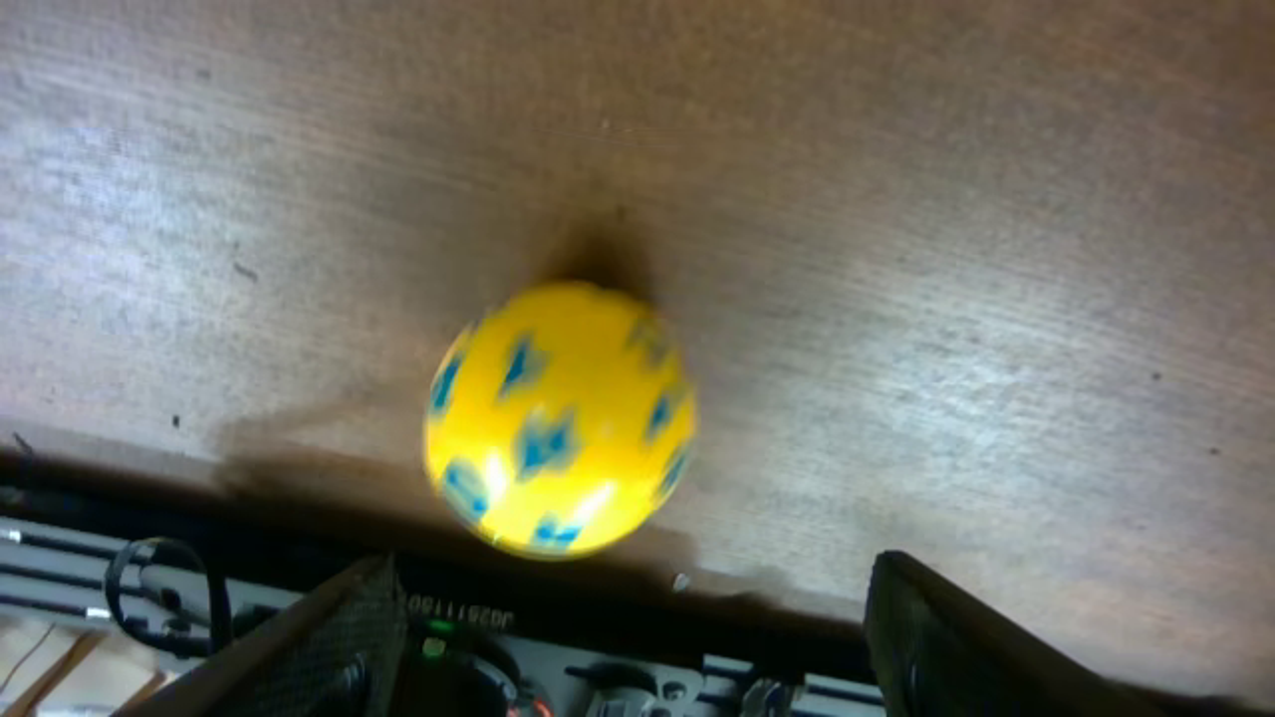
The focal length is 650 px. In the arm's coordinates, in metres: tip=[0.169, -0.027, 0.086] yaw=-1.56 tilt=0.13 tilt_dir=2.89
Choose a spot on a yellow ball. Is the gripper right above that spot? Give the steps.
Yellow ball: pixel (560, 419)
Going straight down, the gripper lands at: (644, 380)
Gap right in the picture ≈ -0.017 m
Gap up in the picture ≈ -0.003 m
Picture right, in the arm's axes = (cos(yaw), sin(yaw)) = (cos(-1.56), sin(-1.56)) = (0.011, -1.000)
Picture up, in the arm's axes = (-sin(yaw), cos(yaw)) = (1.000, 0.011)
Move = gap right × picture right + gap up × picture up = -0.017 × (0.011, -1.000) + (-0.003) × (1.000, 0.011) = (-0.003, 0.017) m
Goal = tip + move = (0.169, -0.027) + (-0.003, 0.017) = (0.166, -0.010) m
Length of the move = √((-0.003)² + 0.017²) = 0.017 m
Lined up (within 0.02 m)? 0.017 < 0.02, so yes
